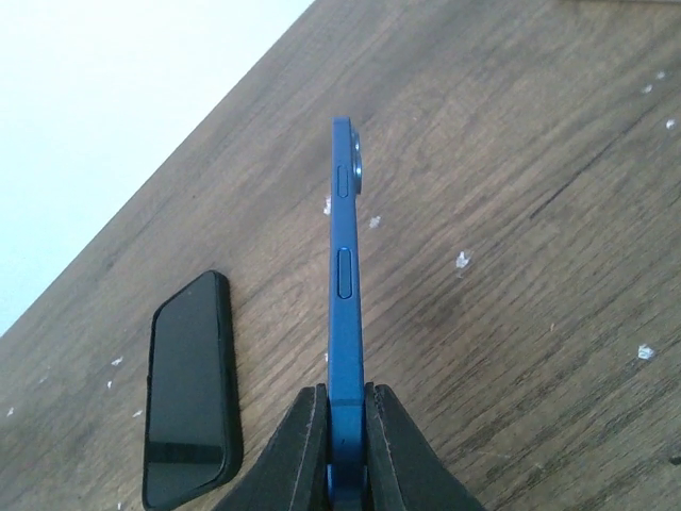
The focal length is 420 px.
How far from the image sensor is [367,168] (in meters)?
0.285

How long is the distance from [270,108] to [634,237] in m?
0.338

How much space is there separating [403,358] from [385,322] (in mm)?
23

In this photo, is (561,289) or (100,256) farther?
(100,256)

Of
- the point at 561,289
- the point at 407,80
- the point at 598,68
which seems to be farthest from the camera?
the point at 407,80

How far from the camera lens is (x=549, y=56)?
239 mm

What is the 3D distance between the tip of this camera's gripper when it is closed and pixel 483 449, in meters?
0.100

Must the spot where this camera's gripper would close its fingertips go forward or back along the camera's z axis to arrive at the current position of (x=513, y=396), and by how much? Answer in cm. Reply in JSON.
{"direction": "forward", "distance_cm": 7.4}

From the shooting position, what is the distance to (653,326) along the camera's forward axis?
0.153m

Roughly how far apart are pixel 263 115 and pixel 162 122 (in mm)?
152

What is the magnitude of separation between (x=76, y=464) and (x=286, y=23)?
0.480 metres

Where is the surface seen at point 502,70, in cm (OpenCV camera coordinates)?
(9.8, -11.6, 25.5)

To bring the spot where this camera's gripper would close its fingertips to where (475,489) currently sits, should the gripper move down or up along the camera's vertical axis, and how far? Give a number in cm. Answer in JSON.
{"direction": "down", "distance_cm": 5.5}

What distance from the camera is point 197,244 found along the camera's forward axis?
0.370 meters

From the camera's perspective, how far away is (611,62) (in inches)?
8.43

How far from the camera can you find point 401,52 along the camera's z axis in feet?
1.069

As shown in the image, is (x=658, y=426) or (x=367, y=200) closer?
(x=658, y=426)

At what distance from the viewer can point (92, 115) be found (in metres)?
0.448

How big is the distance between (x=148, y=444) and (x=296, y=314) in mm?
130

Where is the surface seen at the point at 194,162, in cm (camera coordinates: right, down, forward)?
(-16.6, -10.6, 45.7)

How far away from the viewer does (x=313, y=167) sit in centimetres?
32.3

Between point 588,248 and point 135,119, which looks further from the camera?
point 135,119

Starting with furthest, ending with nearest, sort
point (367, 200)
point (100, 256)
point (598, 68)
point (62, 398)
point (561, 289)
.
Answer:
point (100, 256)
point (62, 398)
point (367, 200)
point (598, 68)
point (561, 289)

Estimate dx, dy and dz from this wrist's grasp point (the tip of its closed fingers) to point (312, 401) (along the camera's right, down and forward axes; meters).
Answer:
(-0.007, -0.007, -0.014)

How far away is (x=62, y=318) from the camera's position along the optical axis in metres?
0.468

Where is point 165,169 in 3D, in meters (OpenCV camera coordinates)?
(-0.214, -0.106, 0.494)

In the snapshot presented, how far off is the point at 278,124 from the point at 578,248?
0.289 metres
